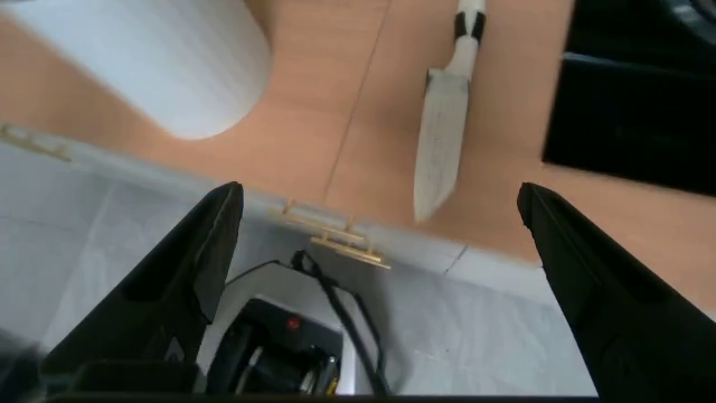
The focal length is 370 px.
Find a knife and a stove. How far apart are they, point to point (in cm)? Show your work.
Knife: pixel (449, 82), depth ≈ 37.6 cm
Stove: pixel (632, 123), depth ≈ 34.6 cm
Gap across the image ≈ 17.5 cm
Depth gap = 37.6 − 34.6 = 3.0 cm
Total distance = √(gap across the image² + depth gap²) = √(17.5² + 3.0²) = 17.8 cm
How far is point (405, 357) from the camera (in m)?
0.987
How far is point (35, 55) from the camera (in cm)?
48.8
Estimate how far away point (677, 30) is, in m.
0.355
